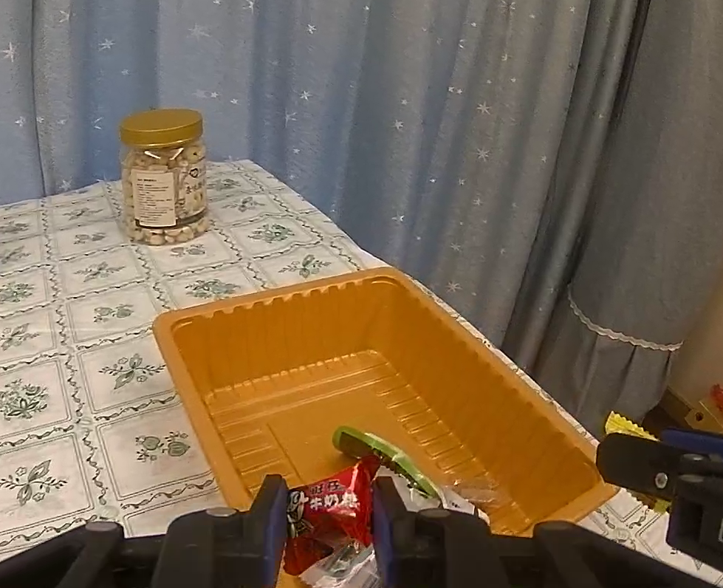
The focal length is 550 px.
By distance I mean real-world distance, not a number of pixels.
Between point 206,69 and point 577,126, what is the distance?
88.8 cm

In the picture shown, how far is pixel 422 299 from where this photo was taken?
1.436 feet

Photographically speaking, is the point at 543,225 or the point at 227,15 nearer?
the point at 227,15

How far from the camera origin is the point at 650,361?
130.4 centimetres

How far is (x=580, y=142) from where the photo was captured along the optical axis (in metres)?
1.245

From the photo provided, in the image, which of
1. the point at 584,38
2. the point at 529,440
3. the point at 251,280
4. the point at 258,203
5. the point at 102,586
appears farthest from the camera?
the point at 584,38

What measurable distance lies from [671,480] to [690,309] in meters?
1.310

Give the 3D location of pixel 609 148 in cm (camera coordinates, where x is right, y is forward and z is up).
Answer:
(60.4, 122.4, 36.7)

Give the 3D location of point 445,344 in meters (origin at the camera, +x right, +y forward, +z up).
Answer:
(0.064, 0.413, -0.037)

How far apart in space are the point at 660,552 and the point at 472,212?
3.626 ft

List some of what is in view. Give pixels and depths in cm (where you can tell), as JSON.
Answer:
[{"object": "red candy packet", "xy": [328, 515]}, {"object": "orange plastic tray", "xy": [501, 397], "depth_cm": 36.6}, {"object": "green wrapper", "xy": [383, 453]}]

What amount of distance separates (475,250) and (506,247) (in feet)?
0.272

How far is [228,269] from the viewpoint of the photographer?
560 mm

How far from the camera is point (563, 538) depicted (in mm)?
87

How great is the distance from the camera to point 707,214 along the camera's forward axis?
108.4 cm

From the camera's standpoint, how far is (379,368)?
1.504 ft

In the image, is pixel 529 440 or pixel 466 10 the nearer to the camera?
pixel 529 440

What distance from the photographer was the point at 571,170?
1286 mm
